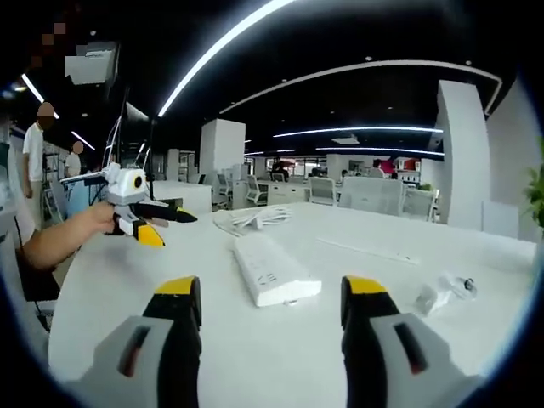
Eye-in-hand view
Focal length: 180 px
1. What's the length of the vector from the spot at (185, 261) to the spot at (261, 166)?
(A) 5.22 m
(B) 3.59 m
(A) 5.22 m
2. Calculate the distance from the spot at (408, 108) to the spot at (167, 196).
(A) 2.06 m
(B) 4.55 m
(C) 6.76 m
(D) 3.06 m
(B) 4.55 m
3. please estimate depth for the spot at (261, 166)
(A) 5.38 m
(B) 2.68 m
(A) 5.38 m
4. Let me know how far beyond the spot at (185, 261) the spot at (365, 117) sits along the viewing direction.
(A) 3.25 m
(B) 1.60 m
(A) 3.25 m
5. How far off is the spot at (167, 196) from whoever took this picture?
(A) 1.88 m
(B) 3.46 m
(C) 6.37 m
(A) 1.88 m
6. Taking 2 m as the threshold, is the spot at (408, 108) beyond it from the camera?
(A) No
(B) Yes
(B) Yes
